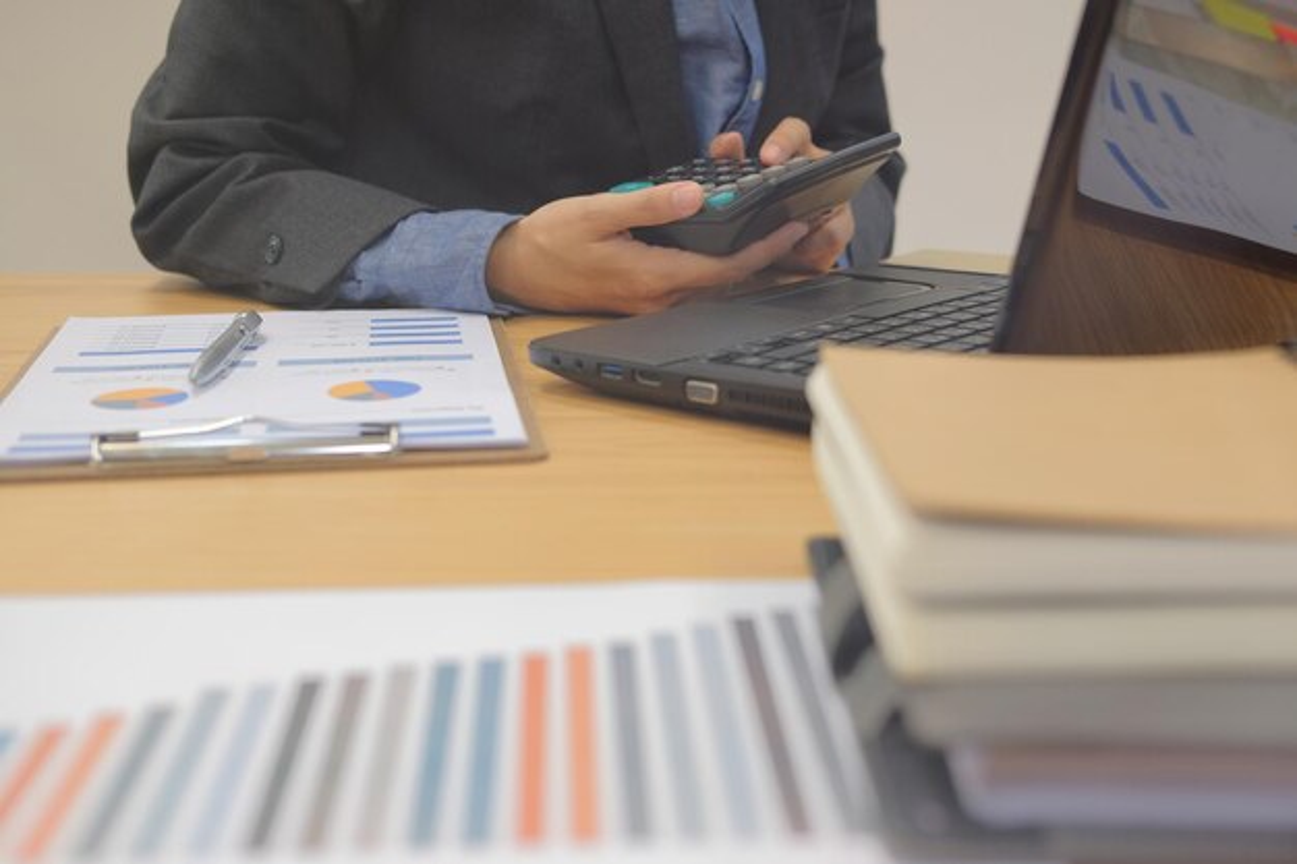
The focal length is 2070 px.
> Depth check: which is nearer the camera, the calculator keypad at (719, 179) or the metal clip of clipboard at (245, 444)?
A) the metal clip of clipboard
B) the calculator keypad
A
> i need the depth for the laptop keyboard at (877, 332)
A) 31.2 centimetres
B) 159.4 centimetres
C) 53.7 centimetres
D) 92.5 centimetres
D
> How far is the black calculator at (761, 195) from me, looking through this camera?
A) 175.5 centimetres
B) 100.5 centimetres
B
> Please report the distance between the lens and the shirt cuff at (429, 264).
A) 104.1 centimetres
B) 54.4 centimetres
A
